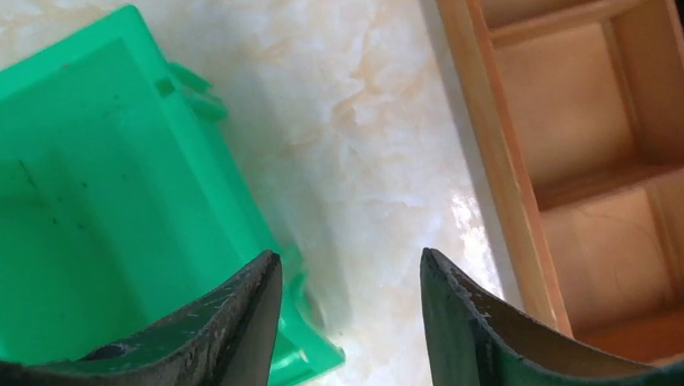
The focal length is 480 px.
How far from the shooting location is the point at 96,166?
266 millimetres

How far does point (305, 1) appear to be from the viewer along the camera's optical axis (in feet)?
0.86

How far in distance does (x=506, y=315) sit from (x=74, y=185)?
25.0 centimetres

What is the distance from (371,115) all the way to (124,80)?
12.2 cm

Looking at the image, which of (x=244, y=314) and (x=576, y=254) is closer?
(x=244, y=314)

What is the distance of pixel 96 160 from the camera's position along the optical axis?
0.27 m

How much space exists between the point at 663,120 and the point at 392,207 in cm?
14.3

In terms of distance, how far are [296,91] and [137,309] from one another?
149mm

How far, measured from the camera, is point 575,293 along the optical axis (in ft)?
0.85

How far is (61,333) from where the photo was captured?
0.23 metres

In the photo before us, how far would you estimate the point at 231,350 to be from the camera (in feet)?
0.30

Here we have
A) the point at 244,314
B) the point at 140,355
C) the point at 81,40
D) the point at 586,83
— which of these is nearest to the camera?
the point at 140,355

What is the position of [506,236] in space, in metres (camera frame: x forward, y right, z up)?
(0.259, 0.090, -0.024)

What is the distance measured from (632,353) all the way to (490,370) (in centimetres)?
20.9

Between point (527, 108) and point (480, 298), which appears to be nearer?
point (480, 298)

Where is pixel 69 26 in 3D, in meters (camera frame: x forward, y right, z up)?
(0.266, -0.147, 0.091)

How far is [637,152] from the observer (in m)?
0.25

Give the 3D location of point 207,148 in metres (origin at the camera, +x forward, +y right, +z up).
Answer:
(0.192, -0.052, 0.017)

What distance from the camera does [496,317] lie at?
9.1cm

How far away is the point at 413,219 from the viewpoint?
265 mm

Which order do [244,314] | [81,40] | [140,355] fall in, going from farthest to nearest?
[81,40] > [244,314] > [140,355]

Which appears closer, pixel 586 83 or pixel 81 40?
pixel 81 40

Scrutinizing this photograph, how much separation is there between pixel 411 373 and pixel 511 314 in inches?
7.58
